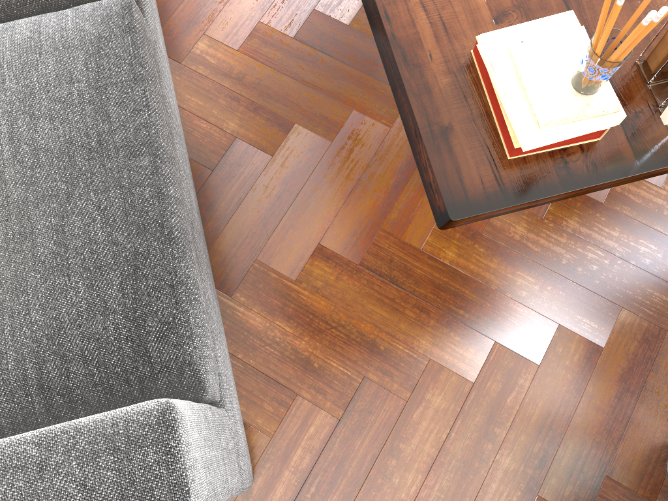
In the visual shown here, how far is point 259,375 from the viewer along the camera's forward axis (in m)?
1.60

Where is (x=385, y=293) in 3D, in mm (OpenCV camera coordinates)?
(147, 88, 1660)

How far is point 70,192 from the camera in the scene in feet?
4.39

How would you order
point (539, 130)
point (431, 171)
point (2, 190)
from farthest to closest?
1. point (2, 190)
2. point (431, 171)
3. point (539, 130)

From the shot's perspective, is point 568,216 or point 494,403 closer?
point 494,403

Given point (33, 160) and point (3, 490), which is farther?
point (33, 160)

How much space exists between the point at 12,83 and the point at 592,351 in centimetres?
167

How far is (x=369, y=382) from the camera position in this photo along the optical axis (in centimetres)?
159

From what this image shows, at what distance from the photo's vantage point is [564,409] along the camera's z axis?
5.13ft

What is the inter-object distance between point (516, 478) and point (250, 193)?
109cm

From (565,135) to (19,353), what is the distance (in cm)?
115

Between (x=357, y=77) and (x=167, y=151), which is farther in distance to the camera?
(x=357, y=77)

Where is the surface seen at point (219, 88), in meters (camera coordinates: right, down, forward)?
(-0.37, -0.56, 1.86)

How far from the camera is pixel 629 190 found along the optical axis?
175 centimetres

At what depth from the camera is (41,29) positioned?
1487 mm

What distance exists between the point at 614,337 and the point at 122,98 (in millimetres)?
1457

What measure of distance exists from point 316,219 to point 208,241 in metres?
0.33

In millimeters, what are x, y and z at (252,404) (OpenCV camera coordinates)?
(-223, 384, 1575)

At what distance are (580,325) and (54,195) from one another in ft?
4.63

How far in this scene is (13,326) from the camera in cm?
125

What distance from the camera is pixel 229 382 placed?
1.49 metres

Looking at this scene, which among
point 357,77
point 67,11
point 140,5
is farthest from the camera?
point 357,77

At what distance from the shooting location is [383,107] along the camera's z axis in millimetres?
1837
